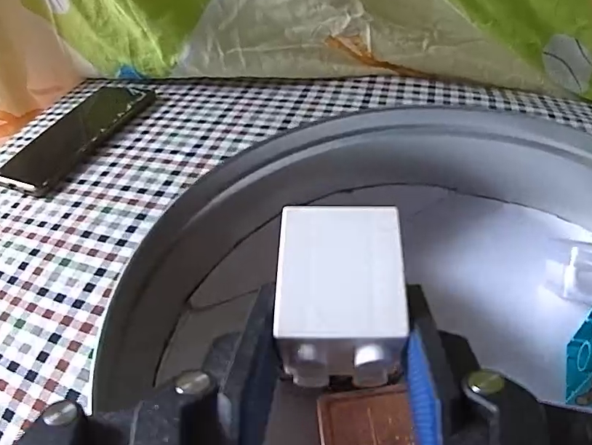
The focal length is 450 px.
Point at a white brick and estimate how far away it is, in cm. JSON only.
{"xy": [341, 279], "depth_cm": 10.7}
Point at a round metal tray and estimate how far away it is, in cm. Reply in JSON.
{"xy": [497, 140], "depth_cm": 23.6}
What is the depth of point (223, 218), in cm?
19.9
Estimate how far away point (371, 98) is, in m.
0.385
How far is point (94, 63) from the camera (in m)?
0.403
